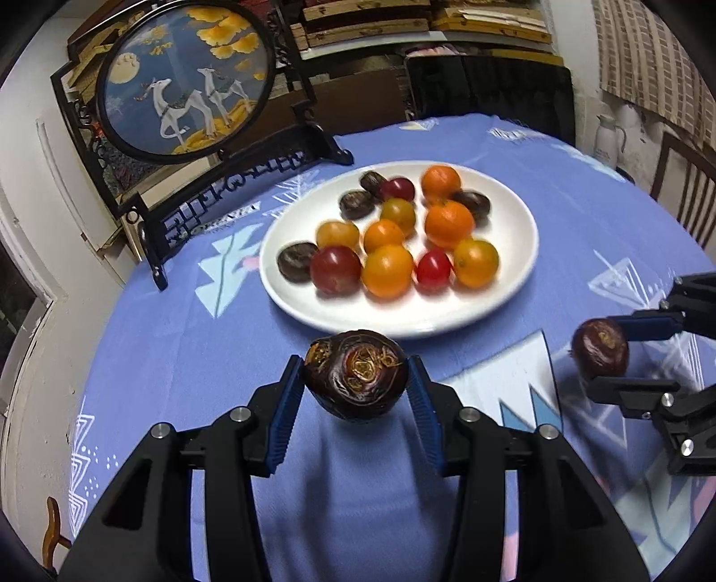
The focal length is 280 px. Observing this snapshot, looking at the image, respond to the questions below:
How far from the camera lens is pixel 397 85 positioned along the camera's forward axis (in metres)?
0.905

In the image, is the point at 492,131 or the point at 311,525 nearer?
the point at 311,525

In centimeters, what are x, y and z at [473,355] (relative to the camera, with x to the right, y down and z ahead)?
(7.9, 4.1, 16.8)

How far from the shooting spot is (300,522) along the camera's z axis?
0.379 ft

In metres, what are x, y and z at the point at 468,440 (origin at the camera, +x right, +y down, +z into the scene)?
(0.034, 0.043, 0.068)

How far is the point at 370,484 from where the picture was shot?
0.417 feet

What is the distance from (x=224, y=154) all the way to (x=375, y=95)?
87.9 cm

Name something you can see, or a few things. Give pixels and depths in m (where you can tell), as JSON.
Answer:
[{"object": "black carved stand", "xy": [178, 80]}, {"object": "dark brown water chestnut", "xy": [356, 374]}, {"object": "white plate", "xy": [514, 273], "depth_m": 0.172}]

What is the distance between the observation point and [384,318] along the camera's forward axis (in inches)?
7.76

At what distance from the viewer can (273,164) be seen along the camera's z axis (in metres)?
0.437

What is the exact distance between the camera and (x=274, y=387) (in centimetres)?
9.5

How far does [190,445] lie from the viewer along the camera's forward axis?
6.4cm

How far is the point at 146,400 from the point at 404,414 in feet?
0.775

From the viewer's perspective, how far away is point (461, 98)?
1879 millimetres

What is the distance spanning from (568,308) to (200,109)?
518 millimetres

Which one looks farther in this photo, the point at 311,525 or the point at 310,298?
the point at 310,298

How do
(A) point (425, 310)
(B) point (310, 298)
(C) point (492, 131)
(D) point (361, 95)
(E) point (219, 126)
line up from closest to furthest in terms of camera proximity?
(A) point (425, 310), (B) point (310, 298), (E) point (219, 126), (C) point (492, 131), (D) point (361, 95)

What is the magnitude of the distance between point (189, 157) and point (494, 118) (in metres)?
0.665
